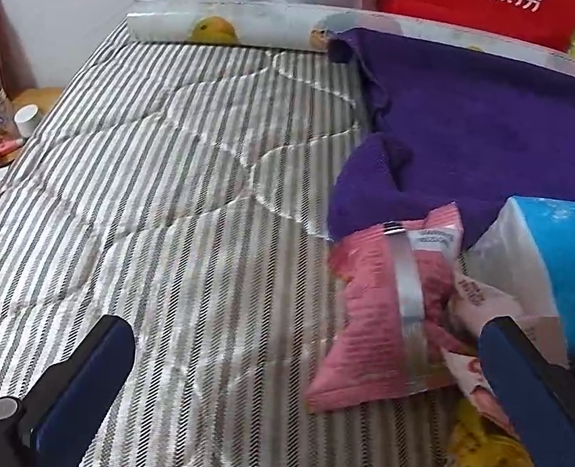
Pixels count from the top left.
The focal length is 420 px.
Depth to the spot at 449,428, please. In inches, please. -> Somewhere near 6.6 in.
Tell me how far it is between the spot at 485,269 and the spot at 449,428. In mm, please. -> About 90 mm apart.
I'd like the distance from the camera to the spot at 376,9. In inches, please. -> About 17.5 in from the camera.
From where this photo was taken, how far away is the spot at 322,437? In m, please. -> The spot at 322,437 sits about 0.164 m away.
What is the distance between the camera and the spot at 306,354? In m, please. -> About 0.189 m.
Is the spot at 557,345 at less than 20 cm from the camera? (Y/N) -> Y
